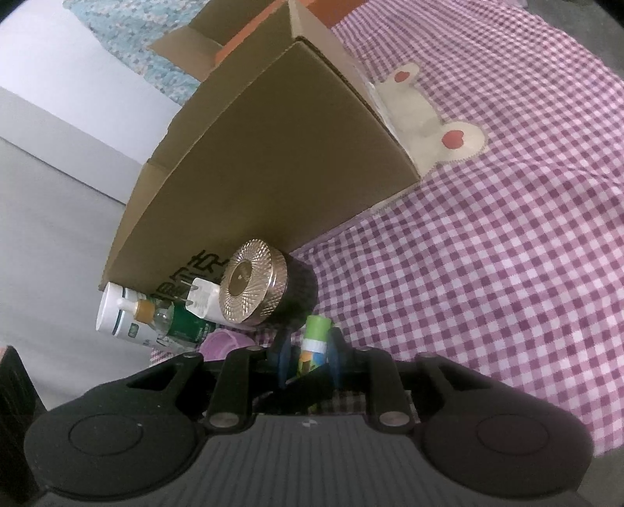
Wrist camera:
1. Tell me the distance from the camera to the checked cloth located at x=487, y=273. Reply in plain English.
121 millimetres from the camera.
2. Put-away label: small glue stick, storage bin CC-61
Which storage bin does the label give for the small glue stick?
CC-61
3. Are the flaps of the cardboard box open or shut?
Open
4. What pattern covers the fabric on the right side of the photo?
It has a purple and white gingham check.
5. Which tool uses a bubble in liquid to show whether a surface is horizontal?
A spirit level
6. Please tell me the depth of the spot at pixel x=139, y=156 as seen from the camera. Reply in plain English.
The depth is 942 millimetres.
7. Depth-wise, the spot at pixel x=364, y=147 or the spot at pixel x=458, y=337: which comes first? Reply in plain English.
Pretty sure it's the spot at pixel x=458, y=337.
8. Estimate depth: the spot at pixel x=515, y=348. Reply in plain English.
Close to 100 millimetres.
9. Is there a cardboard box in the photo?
Yes, there is
